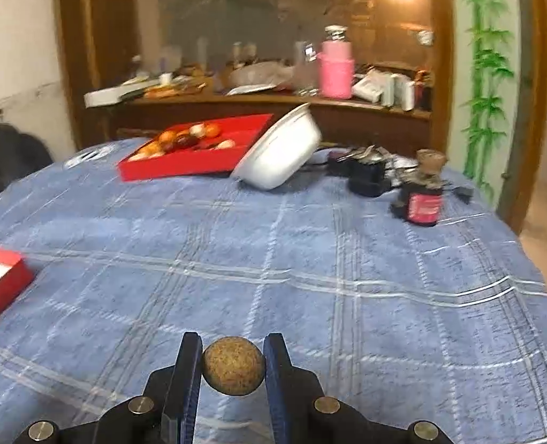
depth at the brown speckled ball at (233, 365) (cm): 9.7
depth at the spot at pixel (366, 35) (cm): 78.7
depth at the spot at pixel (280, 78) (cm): 97.4
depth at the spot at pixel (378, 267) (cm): 29.7
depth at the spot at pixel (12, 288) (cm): 24.3
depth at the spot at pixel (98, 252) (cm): 32.0
